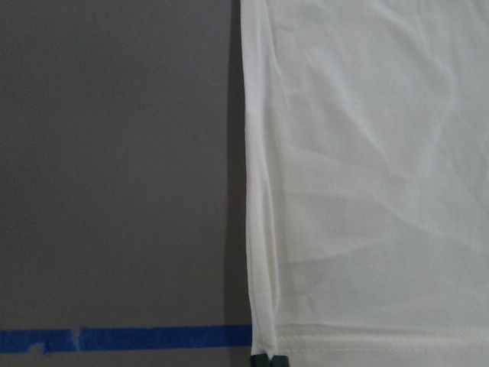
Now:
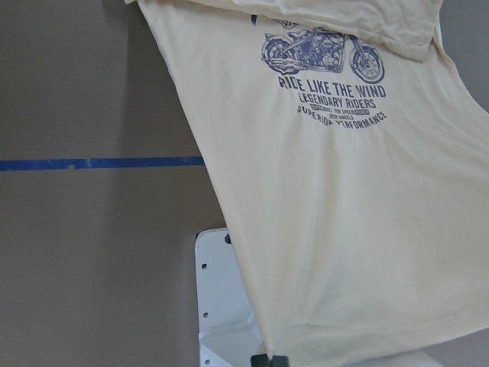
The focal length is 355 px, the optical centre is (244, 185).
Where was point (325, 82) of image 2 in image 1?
out of view
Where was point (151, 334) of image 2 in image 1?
out of view
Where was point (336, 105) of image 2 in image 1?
out of view
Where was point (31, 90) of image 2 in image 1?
out of view
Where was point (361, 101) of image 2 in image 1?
out of view
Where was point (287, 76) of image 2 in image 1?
out of view
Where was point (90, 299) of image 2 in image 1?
out of view
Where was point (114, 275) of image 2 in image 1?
out of view
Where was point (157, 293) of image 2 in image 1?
out of view
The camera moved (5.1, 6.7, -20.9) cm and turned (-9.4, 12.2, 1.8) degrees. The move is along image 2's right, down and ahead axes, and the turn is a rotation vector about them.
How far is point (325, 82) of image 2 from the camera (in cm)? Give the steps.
In image 1: out of view, so can't triangulate
Depth by eye ≈ 42.6 cm
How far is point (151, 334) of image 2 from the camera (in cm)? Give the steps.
In image 1: out of view, so can't triangulate
Depth by eye ≈ 39.1 cm
